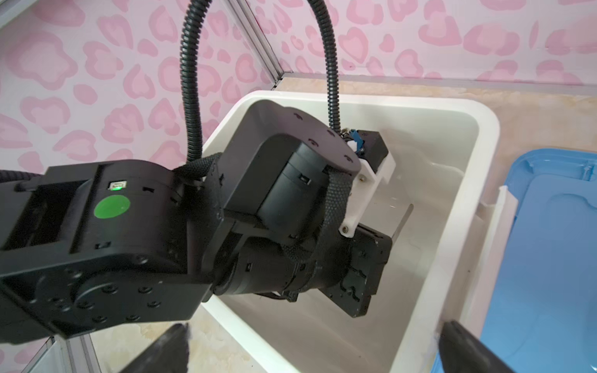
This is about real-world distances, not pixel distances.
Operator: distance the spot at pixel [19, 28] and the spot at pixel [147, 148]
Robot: 258 mm
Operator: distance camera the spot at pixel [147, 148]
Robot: 628 mm
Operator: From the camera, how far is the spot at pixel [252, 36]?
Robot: 705 mm
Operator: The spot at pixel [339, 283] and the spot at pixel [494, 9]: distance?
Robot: 417 mm
